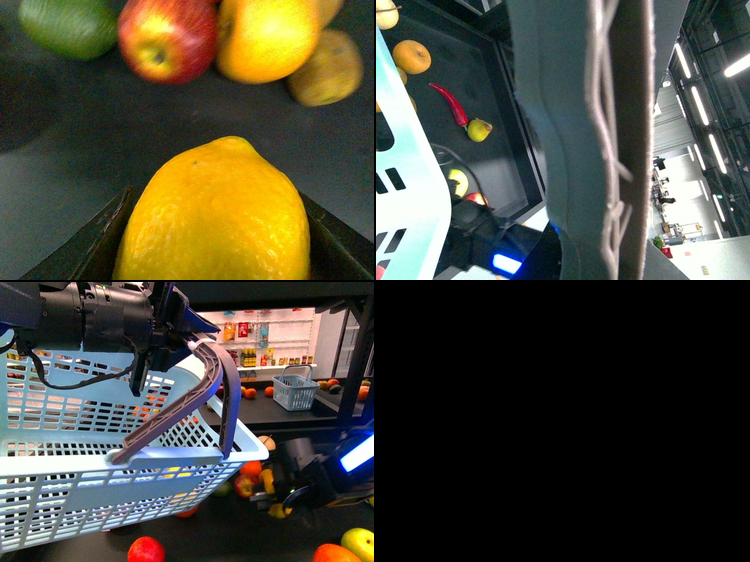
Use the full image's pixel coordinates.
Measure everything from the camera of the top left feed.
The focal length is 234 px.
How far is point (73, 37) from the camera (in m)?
0.19
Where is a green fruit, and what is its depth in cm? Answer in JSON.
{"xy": [67, 26], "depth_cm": 18.6}
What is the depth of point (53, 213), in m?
0.19
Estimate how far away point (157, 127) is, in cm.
21.2
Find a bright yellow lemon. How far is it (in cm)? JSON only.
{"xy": [216, 216], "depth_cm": 6.3}
